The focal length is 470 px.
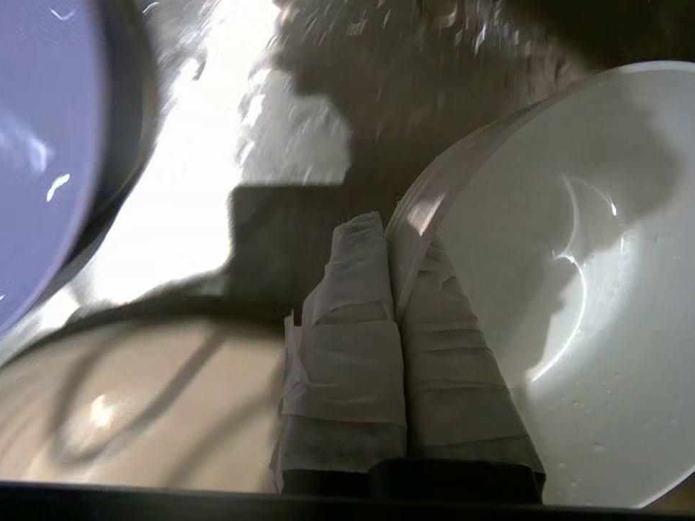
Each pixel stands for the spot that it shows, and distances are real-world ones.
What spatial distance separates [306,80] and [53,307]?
0.117 metres

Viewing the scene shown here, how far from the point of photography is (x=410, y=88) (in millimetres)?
169

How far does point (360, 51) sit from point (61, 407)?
0.536 ft

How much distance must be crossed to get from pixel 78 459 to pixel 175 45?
0.153 m

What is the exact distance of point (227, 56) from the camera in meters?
0.158

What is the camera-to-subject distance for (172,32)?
0.152 m

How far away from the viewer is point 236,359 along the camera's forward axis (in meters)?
0.167

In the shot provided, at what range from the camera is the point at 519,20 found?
6.70 inches

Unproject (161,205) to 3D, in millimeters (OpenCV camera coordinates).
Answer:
(-65, -19, 163)

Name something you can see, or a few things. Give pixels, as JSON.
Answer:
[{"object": "white bowl", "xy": [608, 290]}]

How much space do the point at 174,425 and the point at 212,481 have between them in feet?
0.097

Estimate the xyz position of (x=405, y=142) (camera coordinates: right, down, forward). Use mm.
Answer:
(21, -44, 172)

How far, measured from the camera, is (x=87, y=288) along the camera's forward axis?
6.25 inches

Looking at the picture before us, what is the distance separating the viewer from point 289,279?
0.573 feet

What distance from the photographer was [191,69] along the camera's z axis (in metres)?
0.156
